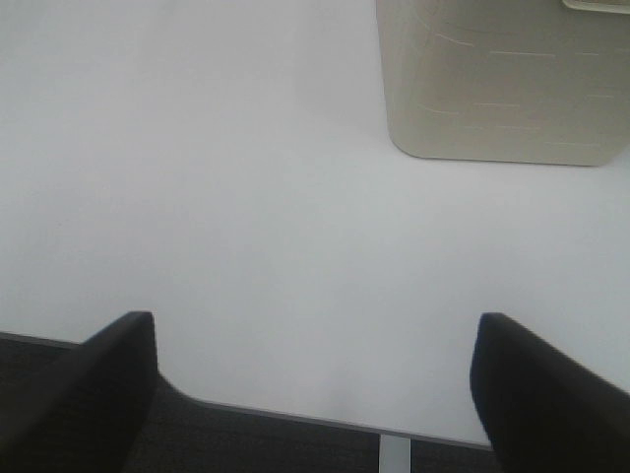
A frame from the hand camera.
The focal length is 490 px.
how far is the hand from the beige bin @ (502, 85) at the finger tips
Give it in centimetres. 30.3
